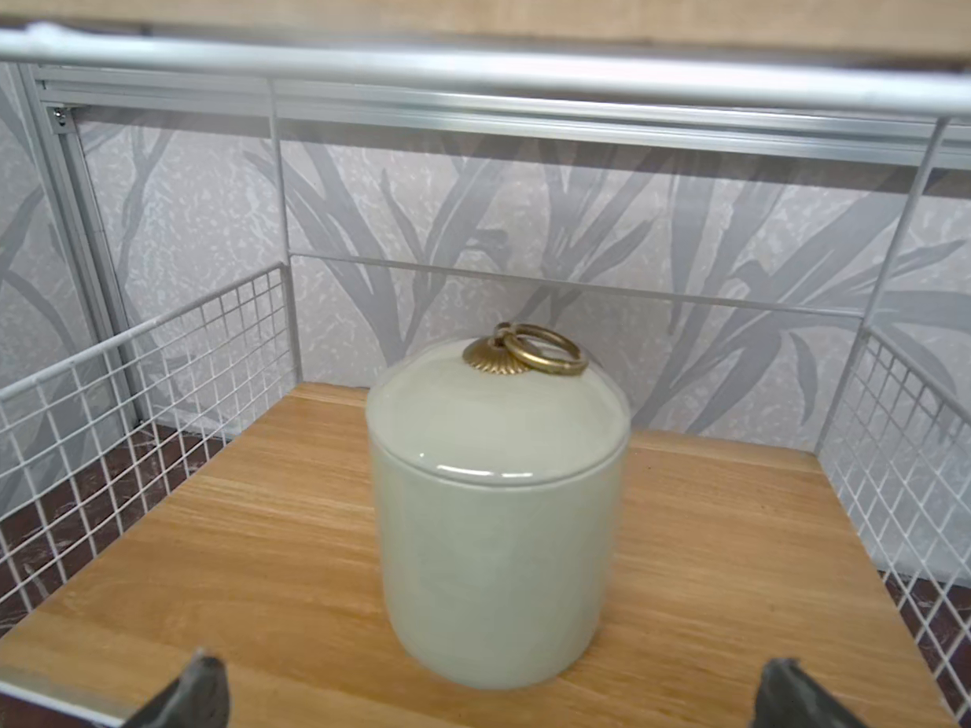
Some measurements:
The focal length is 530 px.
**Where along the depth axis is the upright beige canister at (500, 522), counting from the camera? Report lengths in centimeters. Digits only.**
12.9

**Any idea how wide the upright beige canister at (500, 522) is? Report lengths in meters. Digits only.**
0.066

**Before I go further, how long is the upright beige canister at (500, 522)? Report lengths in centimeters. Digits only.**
9.6

